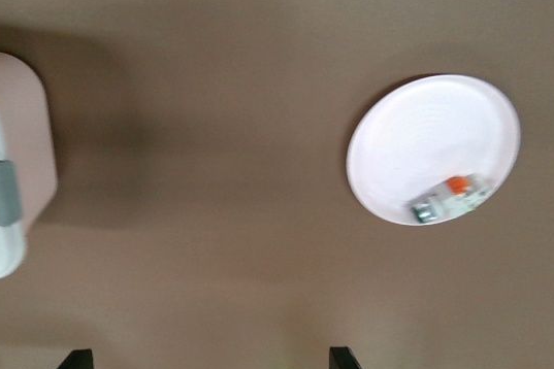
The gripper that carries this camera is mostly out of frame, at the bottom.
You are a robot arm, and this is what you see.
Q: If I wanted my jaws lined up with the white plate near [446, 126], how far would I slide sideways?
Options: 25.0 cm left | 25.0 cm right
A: 25.0 cm right
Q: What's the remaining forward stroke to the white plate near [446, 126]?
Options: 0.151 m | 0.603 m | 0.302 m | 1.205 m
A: 0.302 m
